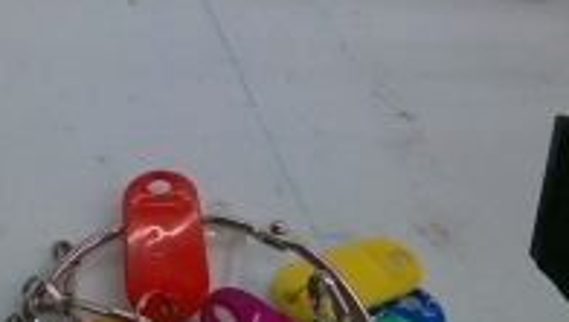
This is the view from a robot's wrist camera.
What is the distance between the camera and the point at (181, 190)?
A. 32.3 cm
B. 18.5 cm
B
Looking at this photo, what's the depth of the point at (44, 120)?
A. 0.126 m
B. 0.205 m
B
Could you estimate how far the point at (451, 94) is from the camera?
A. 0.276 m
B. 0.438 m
A
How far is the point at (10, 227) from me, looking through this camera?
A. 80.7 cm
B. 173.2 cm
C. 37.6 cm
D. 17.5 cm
D
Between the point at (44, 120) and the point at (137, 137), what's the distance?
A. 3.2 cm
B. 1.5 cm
A
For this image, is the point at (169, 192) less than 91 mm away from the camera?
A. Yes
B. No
B
